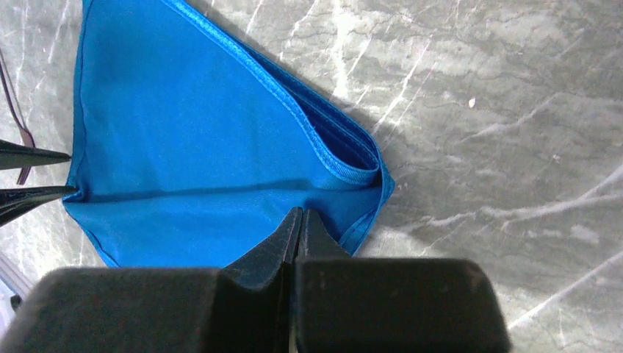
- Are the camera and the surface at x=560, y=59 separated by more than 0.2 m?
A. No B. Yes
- A.
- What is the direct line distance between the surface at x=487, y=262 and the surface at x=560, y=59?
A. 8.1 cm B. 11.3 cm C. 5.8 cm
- A.
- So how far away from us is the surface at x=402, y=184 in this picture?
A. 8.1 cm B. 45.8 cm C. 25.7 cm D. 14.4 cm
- D.
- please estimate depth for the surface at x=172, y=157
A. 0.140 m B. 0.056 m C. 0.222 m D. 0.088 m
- C.
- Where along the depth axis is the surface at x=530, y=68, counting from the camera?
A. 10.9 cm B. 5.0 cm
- A.
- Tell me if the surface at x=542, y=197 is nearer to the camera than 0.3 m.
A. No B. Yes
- B.
